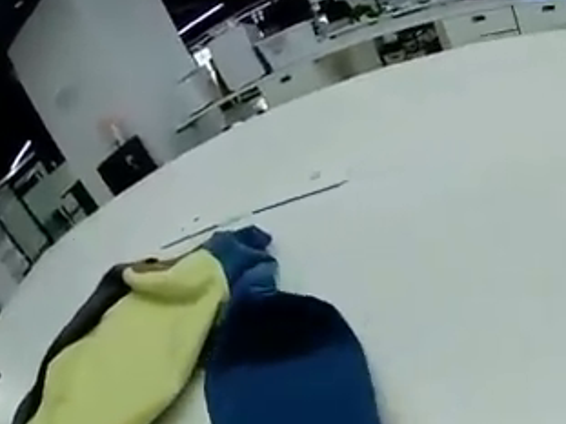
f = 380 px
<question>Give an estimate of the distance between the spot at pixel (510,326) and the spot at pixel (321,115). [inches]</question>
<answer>~24.5 in</answer>
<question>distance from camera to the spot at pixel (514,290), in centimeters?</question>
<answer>~18.2 cm</answer>
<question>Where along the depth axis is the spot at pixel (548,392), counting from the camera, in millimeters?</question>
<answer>~124 mm</answer>
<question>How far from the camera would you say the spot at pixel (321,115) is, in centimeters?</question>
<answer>~73.5 cm</answer>
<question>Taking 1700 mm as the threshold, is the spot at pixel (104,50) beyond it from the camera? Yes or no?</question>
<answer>Yes</answer>
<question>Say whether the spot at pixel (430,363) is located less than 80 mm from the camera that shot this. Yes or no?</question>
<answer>No</answer>
